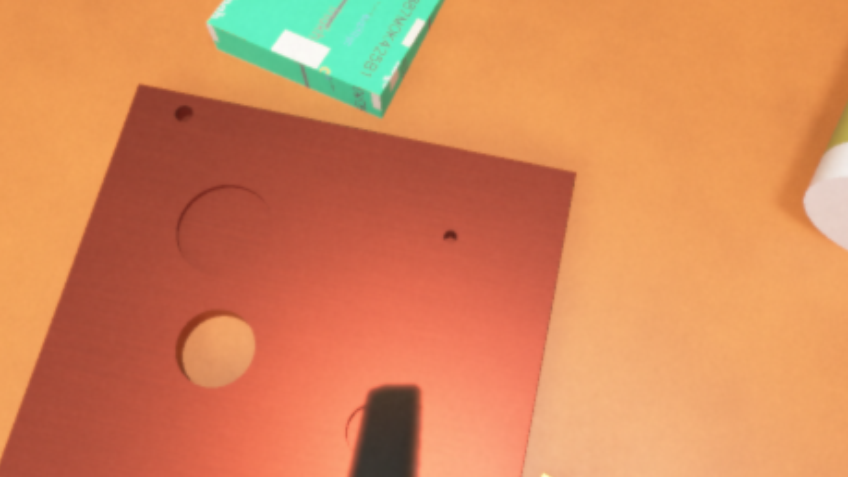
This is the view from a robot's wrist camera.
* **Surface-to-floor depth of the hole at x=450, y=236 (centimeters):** 1
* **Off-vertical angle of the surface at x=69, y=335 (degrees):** 90
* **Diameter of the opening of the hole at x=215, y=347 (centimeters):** 3
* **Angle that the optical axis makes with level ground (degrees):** 72
